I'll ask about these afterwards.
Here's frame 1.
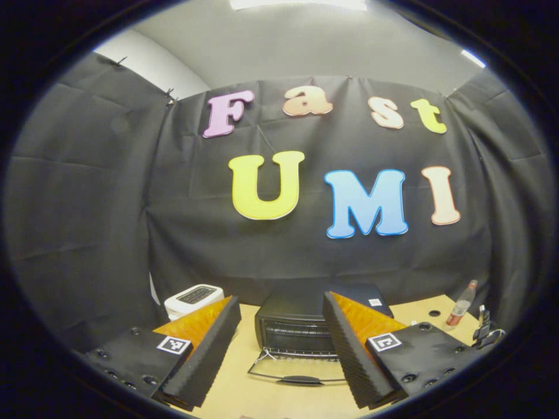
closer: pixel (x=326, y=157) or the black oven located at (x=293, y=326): The black oven located at (x=293, y=326).
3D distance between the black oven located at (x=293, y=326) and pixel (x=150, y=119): 132 cm.
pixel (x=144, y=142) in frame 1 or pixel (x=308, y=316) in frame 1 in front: Pixel (x=308, y=316) in frame 1.
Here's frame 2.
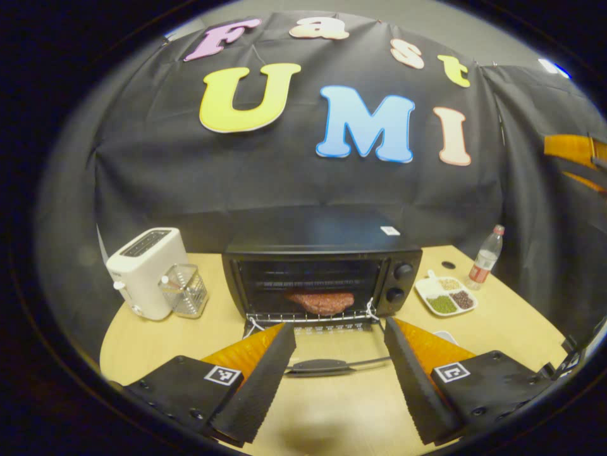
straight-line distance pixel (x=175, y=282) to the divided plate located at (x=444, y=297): 69 cm.
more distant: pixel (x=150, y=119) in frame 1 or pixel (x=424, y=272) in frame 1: Pixel (x=150, y=119) in frame 1.
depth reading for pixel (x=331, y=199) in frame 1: 75 cm.
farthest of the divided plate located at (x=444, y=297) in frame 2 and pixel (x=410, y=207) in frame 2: Pixel (x=410, y=207) in frame 2.
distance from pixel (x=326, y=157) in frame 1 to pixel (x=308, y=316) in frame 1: 69 cm.
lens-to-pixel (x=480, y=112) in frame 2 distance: 50 cm.
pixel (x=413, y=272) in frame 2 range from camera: 33 cm.
